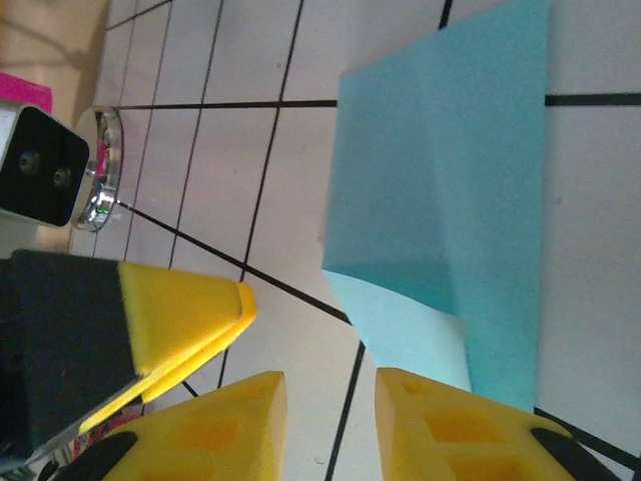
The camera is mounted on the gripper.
forward gap from the jaw tips along the gripper's pointing direction to the blue paper at column 435, row 214: 78 mm
lateral and vertical fingertip move to the blue paper at column 435, row 214: 43 mm to the right / 13 mm up
